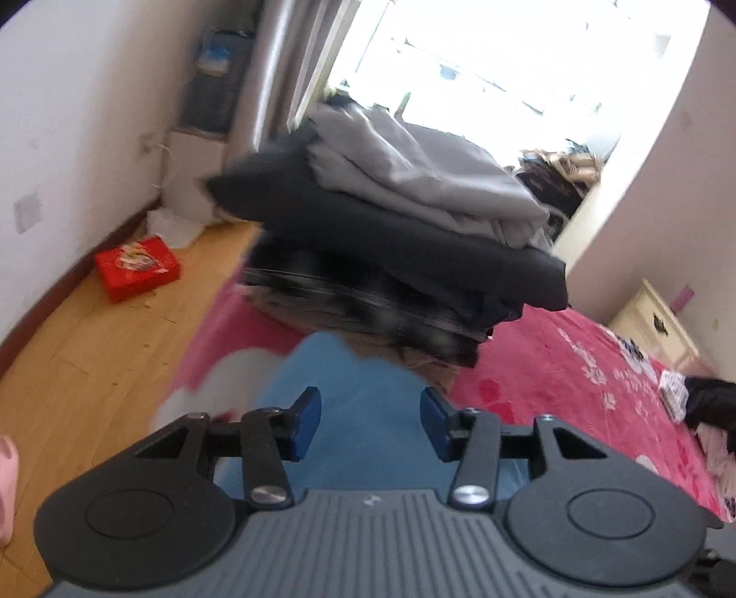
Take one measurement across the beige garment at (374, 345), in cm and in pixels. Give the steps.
Actual span ≈ 23.7 cm
Endpoints: (249, 290), (453, 381)
Span in pixels = √((453 - 249)² + (381 - 290)²) = 223 px
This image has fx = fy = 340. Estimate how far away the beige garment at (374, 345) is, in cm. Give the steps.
Distance from the camera = focal length × actual span / span in pixels = 340 × 23.7 / 223 = 36.1 cm
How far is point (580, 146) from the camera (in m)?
1.65
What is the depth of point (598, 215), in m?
1.45
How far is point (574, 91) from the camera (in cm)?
221.6
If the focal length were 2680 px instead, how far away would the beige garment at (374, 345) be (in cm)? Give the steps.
Distance from the camera = focal length × actual span / span in pixels = 2680 × 23.7 / 223 = 284.8 cm
